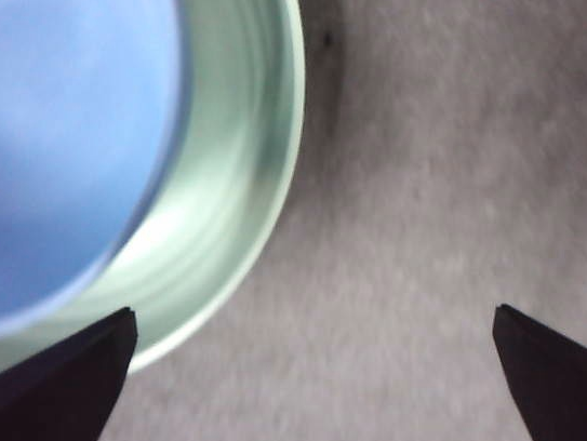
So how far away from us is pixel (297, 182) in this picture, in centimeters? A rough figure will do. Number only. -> 18
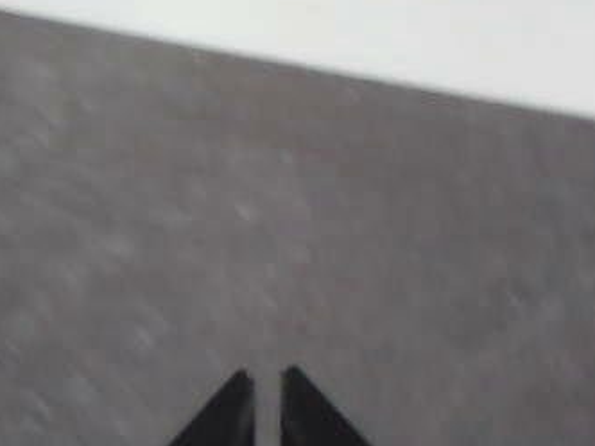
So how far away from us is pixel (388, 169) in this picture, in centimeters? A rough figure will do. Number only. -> 58
